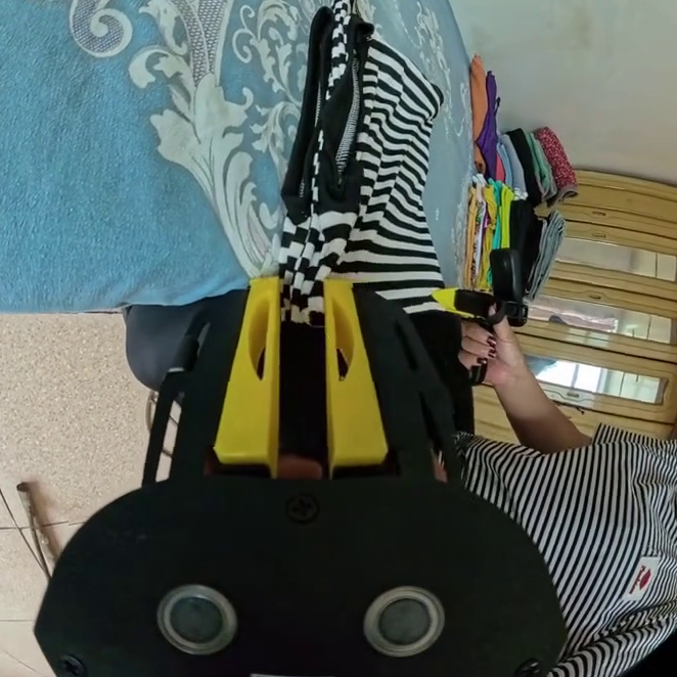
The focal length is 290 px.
So how far away from us is the surface at (73, 159) in this picture? Tell me briefly. -> The surface at (73, 159) sits about 127 mm away.
how far apart the surface at (536, 133) and the surface at (202, 73)
Tell me briefly. -> It comes to 3273 mm.
From this vantage point, how far off is the surface at (103, 171)? Tell me briefly. -> That's 152 mm.
Could you estimate how far the surface at (106, 343) is from the camera? Tell me briefly. -> 987 mm from the camera.
